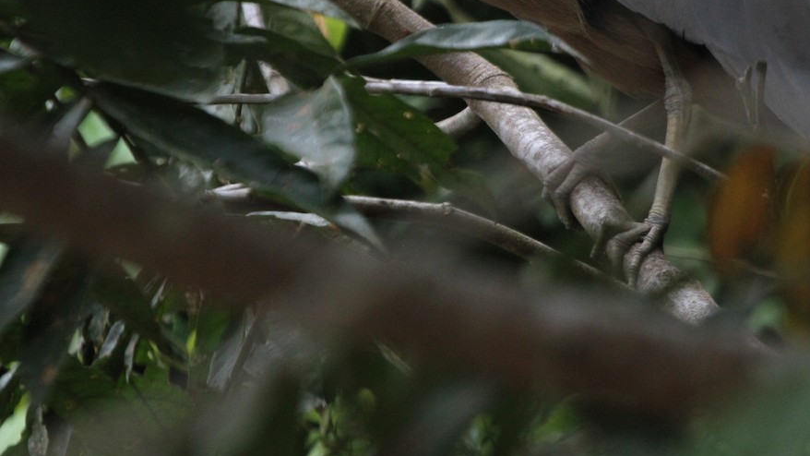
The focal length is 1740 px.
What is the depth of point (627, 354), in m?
0.47
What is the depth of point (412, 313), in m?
0.47
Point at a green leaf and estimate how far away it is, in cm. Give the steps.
Pixel: (223, 151)
Endpoints: (95, 88), (372, 232)
Apparent span = sqrt((372 - 95)^2 + (232 - 88)^2) = 312 px
True span ≈ 12.0 cm
Depth = focal length * true span / apparent span = 1740 * 12.0 / 312 = 66.9 cm
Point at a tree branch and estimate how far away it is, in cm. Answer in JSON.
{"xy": [444, 66], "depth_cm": 101.6}
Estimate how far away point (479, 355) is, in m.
0.47
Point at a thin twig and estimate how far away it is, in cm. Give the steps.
Pixel: (437, 217)
Endpoints: (208, 190), (624, 283)
Apparent span = sqrt((624 - 208)^2 + (283 - 190)^2) = 426 px
True span ≈ 19.9 cm
Depth = focal length * true span / apparent span = 1740 * 19.9 / 426 = 81.3 cm
